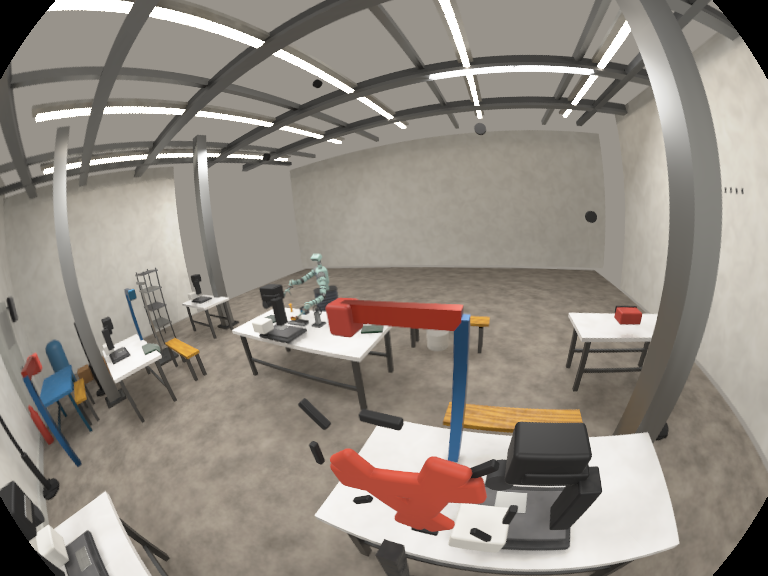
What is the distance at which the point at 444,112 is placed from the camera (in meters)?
5.292

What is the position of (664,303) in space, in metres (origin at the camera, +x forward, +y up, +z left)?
(0.920, -0.092, -1.667)

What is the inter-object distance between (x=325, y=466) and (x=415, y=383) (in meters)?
1.587

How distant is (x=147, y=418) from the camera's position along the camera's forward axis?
237.3 centimetres

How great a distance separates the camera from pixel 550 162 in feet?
22.733

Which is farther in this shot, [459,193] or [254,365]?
[459,193]

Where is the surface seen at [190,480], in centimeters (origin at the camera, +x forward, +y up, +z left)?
(163.7, -195.2, 196.2)

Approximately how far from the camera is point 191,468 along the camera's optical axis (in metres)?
1.790

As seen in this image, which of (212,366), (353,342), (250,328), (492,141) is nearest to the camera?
(353,342)

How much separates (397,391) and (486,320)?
5.385 feet

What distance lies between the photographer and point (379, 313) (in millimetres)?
1121

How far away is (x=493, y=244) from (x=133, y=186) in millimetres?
11757

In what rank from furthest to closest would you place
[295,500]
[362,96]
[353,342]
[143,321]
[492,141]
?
[492,141] → [143,321] → [362,96] → [353,342] → [295,500]

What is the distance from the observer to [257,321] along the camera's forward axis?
298.1 cm

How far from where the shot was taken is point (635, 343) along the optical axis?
2.893 m

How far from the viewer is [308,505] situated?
1609 mm

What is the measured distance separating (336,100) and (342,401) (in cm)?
523.2

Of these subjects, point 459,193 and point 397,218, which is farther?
point 397,218

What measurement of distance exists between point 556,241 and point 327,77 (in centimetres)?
837.0

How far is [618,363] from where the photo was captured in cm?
262.4

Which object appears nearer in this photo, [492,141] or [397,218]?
[492,141]

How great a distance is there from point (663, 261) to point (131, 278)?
12758 mm

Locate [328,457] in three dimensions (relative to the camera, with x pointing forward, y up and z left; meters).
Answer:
(2.156, -1.648, 0.540)
